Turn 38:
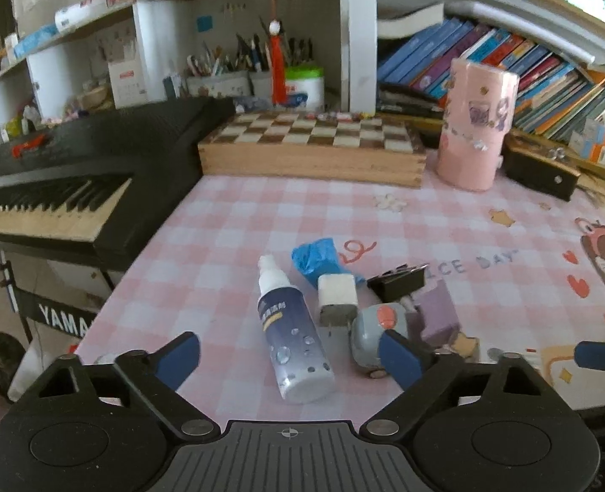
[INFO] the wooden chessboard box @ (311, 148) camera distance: 35.8 cm
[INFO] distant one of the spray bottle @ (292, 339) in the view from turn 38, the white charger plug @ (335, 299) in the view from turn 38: the white charger plug
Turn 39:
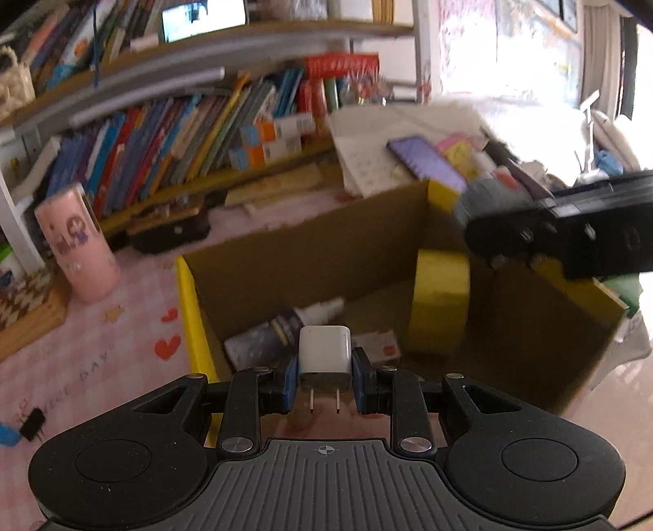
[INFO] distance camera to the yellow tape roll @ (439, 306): 21.0 cm
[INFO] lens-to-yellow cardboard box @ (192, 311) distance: 16.8 cm
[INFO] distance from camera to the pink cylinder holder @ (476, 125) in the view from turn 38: 31.2 cm
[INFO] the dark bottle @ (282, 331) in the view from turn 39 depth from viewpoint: 25.4 cm
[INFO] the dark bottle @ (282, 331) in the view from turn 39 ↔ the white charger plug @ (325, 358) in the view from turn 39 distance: 12.9 cm
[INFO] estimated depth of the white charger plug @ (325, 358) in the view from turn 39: 13.1 cm
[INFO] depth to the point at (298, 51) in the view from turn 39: 61.4 cm
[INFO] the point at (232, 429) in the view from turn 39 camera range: 6.6 cm
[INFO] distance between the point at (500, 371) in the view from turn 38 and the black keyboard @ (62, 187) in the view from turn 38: 55.7 cm
